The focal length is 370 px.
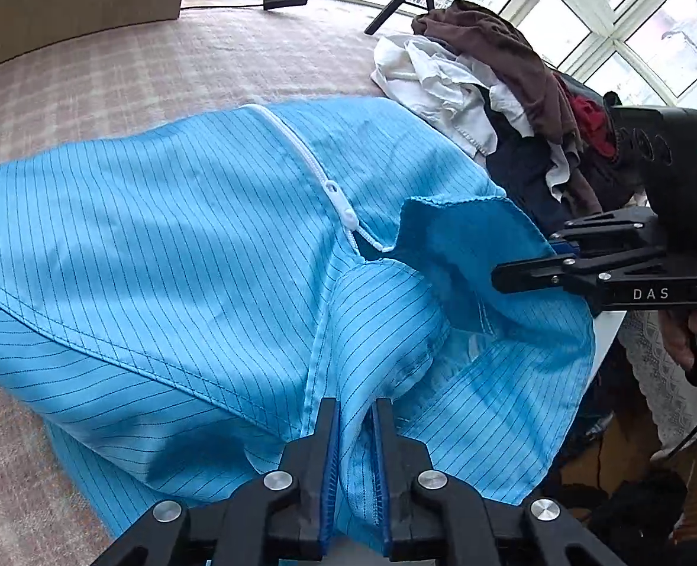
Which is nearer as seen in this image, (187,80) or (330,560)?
(330,560)

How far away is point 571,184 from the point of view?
363mm

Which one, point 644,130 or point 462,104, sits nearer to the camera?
point 644,130

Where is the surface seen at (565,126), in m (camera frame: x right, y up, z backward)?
(0.247, 0.186, -0.337)

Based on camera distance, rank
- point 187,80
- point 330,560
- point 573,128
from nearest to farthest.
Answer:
point 330,560 → point 187,80 → point 573,128

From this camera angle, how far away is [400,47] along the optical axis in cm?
39.0

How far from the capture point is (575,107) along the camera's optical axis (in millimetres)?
375

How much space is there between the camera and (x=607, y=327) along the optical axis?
332mm

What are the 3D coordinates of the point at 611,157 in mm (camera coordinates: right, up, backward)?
(352, 180, -376)

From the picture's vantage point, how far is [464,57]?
381 mm

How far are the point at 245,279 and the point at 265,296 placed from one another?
0.039 ft

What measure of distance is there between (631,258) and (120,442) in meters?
0.241

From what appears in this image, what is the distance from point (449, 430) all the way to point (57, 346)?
168mm

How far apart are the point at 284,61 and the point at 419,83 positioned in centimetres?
14.9

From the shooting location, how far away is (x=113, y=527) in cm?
10.4

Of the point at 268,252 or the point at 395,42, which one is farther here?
the point at 395,42

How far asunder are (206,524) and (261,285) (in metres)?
0.113

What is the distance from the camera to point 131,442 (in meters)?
0.110

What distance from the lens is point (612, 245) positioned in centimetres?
16.7

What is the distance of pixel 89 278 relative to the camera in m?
0.126

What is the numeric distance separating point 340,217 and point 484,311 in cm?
9.2

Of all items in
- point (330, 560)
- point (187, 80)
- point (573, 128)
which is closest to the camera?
point (330, 560)

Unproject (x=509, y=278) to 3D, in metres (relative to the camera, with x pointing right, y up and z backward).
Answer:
(0.078, 0.003, -0.164)
